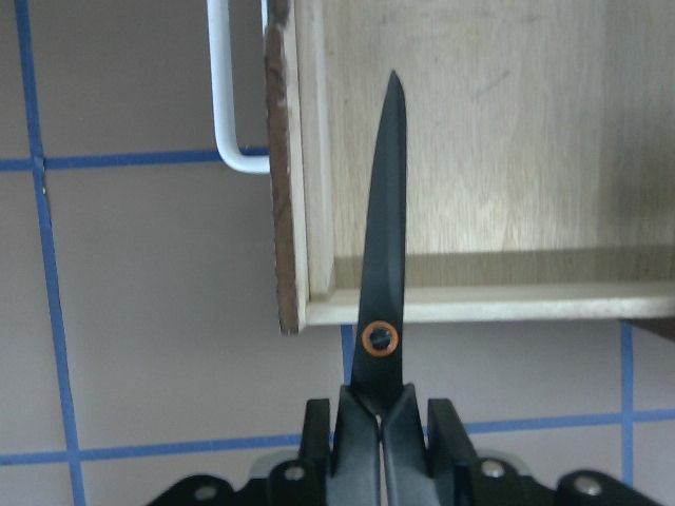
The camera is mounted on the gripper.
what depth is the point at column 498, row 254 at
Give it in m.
~0.288 m.
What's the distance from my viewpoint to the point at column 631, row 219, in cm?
~28.0 cm.
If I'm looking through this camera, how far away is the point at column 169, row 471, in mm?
~421 mm.
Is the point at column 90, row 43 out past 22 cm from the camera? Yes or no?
Yes.
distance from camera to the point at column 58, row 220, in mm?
~398 mm.
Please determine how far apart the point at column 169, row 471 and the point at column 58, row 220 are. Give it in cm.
~23.2 cm.
